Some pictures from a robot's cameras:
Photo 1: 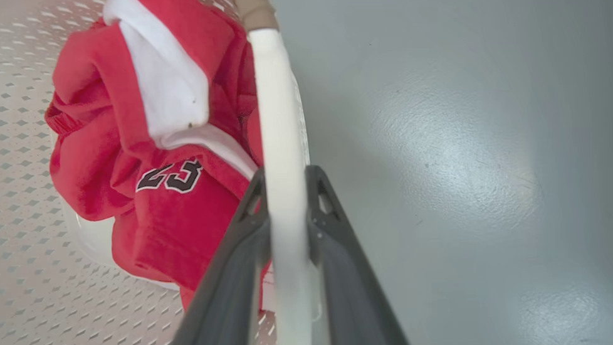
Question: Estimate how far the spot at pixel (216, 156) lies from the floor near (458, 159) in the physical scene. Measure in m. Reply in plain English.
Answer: The vector from the floor near (458, 159) to the spot at pixel (216, 156) has a length of 0.155 m.

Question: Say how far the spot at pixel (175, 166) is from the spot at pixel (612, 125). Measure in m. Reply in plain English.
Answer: The real-world distance between the spot at pixel (175, 166) and the spot at pixel (612, 125) is approximately 0.251 m.

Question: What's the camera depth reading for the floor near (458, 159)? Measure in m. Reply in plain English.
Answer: The floor near (458, 159) lies at roughly 0.209 m from the camera.

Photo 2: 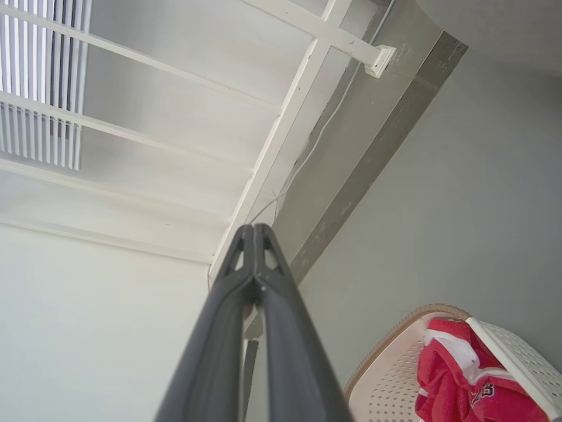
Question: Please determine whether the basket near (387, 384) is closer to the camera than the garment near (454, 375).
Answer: No.

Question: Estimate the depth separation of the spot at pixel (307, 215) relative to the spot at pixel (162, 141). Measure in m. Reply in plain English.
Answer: The camera's distance to the spot at pixel (307, 215) is greater than its distance to the spot at pixel (162, 141) by 0.139 m.

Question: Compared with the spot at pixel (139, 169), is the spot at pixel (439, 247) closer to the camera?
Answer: Yes.

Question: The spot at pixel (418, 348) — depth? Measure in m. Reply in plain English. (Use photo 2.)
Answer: The spot at pixel (418, 348) is at a depth of 0.429 m.

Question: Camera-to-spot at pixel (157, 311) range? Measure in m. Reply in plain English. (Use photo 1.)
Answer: Judging by eye, the spot at pixel (157, 311) is 0.225 m from the camera.

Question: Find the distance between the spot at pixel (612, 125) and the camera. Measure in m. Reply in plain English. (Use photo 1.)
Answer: The distance between the lens and the spot at pixel (612, 125) is 0.190 m.

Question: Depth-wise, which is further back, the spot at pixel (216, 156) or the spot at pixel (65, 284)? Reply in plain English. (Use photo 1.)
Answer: Out of the spot at pixel (216, 156) and the spot at pixel (65, 284), the one further from the camera is the spot at pixel (65, 284).

